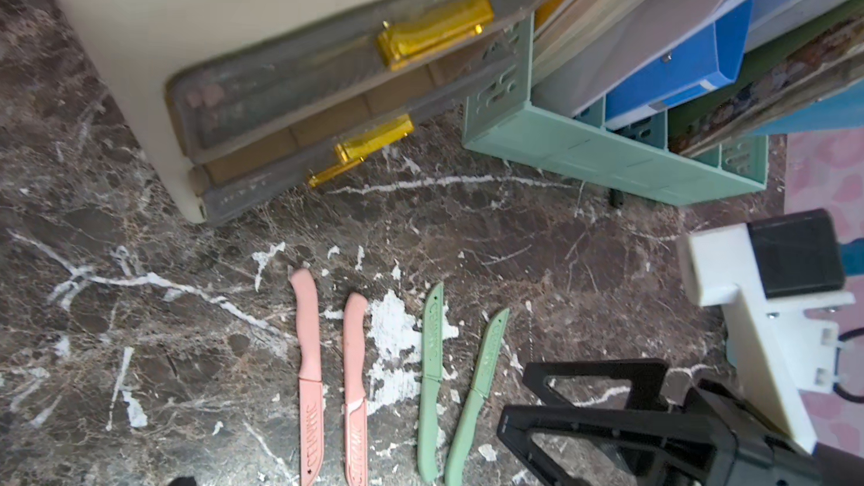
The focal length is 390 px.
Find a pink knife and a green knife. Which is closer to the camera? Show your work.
Pink knife: pixel (311, 401), depth ≈ 32.3 cm
Green knife: pixel (494, 333), depth ≈ 39.1 cm
Depths: 32.3 < 39.1
Answer: pink knife
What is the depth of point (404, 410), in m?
0.36
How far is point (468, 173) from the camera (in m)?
0.39
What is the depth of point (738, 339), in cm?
16.4
